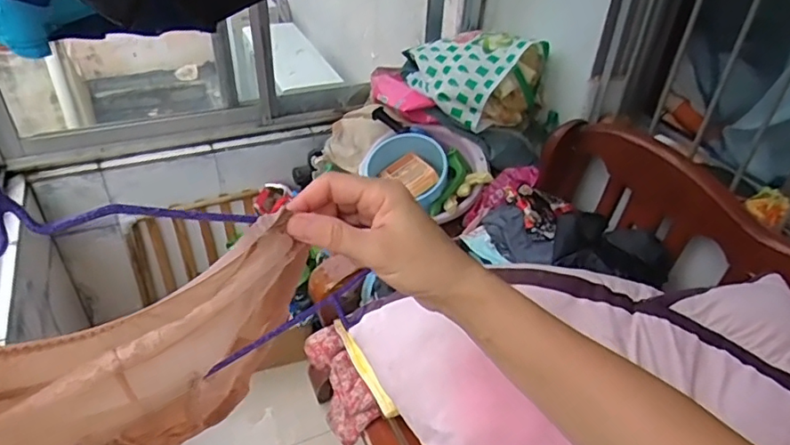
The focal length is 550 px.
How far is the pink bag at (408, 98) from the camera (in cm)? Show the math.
Opposite edges: (370, 81), (438, 122)
Real size ~ 22.8 cm
Size in pixels = sqrt((438 - 370)**2 + (122 - 81)**2) = 79 px
Distance = focal length * real size / size in pixels = 550 * 22.8 / 79 = 158.7 cm
